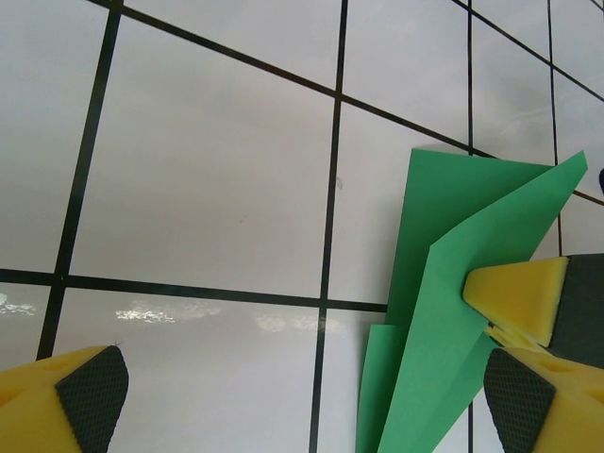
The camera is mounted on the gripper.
(1) Nearer to camera: point (208,22), or point (30,380)? Use a full sentence.
Solution: In the comparison between point (208,22) and point (30,380), the closer to the camera is point (30,380).
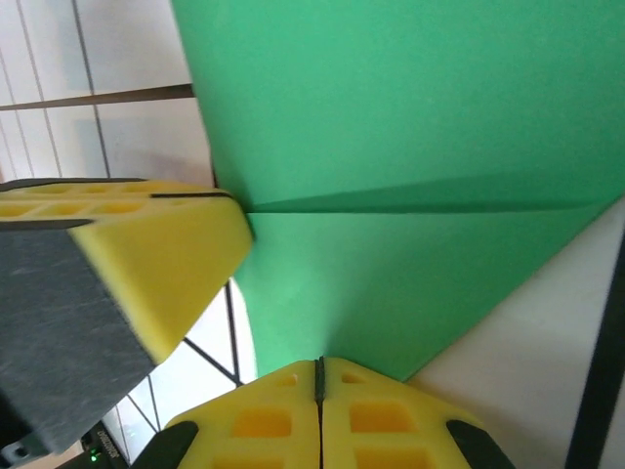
(2) Nearer to camera: point (92,136), or point (233,312)? Use a full sentence.
Solution: In the comparison between point (92,136) and point (233,312), the closer to the camera is point (233,312).
